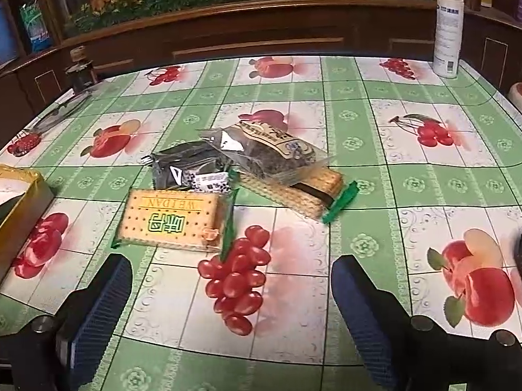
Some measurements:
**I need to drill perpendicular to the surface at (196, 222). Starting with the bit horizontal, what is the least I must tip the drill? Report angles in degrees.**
69°

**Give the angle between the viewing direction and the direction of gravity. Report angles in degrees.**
46°

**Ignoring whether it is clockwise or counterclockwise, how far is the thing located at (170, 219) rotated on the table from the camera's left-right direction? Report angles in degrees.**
6°

